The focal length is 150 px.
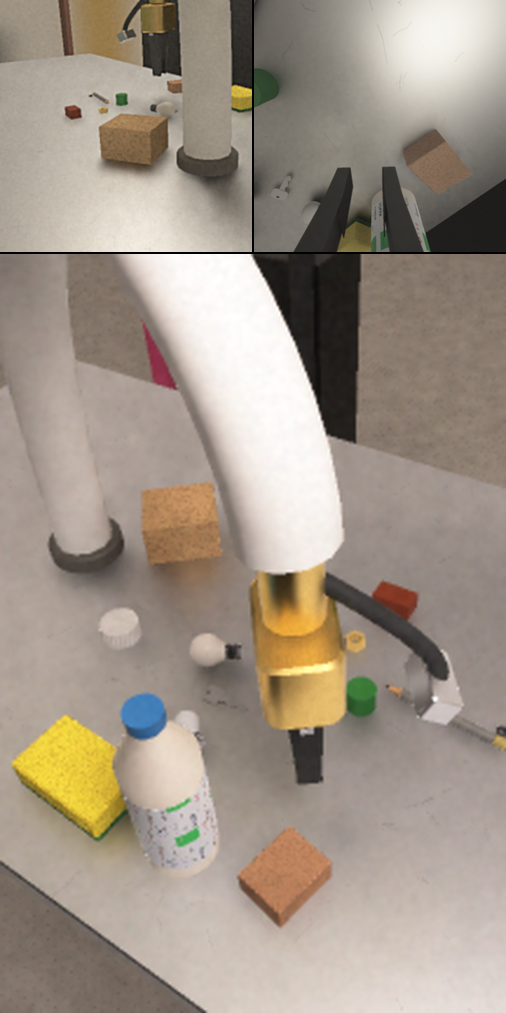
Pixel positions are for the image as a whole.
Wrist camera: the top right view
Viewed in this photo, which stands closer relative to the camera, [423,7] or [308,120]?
[423,7]

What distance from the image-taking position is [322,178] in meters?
0.192

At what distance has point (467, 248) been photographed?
0.461 metres

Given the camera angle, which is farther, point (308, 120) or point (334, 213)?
point (308, 120)

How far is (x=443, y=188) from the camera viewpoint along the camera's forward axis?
0.170 m

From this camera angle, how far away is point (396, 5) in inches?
4.50

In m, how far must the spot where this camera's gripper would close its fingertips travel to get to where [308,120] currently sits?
0.089

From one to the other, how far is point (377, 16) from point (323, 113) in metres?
0.100

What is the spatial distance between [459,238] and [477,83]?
576mm

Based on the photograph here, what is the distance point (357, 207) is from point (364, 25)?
230mm

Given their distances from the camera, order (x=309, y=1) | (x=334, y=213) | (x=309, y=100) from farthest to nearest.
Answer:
(x=309, y=100) > (x=309, y=1) > (x=334, y=213)

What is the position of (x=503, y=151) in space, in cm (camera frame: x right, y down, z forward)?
(15.5, 3.1, 18.3)

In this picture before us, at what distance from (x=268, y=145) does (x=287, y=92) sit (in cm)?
7.2

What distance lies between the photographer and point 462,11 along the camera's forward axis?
11.8cm

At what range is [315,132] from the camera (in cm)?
16.2

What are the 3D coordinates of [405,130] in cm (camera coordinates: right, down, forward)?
(2.9, 0.5, 16.5)

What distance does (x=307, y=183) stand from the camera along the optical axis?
19.5cm

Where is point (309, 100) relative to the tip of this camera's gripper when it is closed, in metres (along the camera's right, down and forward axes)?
(-0.060, -0.066, 0.030)

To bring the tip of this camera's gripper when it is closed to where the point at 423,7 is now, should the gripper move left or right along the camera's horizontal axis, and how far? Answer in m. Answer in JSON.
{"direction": "right", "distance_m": 0.045}

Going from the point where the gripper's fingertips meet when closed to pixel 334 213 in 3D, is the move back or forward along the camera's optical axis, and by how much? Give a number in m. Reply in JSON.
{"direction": "back", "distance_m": 0.036}

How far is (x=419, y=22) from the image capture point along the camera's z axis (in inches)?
4.73

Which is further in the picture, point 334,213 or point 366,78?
point 366,78

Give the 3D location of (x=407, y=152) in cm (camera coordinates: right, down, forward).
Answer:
(3.2, 3.1, 17.0)

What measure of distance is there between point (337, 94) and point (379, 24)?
7.0 centimetres

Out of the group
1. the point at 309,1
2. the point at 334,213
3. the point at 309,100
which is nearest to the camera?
the point at 334,213

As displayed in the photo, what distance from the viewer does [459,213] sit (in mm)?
536

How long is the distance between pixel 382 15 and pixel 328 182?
0.195 metres
